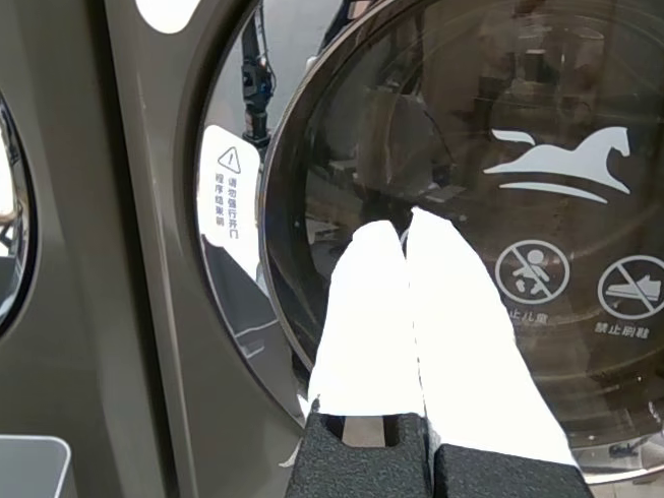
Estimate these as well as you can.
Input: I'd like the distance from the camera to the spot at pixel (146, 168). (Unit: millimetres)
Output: ~541 millimetres
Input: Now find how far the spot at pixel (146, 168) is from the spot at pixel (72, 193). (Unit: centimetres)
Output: ~10.5 centimetres
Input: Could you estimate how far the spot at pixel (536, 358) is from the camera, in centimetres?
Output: ~51.7 centimetres
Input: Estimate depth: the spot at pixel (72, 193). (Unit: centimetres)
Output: ~60.3 centimetres
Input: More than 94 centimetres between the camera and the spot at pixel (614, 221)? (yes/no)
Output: no
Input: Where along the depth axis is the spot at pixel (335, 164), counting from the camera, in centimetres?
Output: ~48.4 centimetres
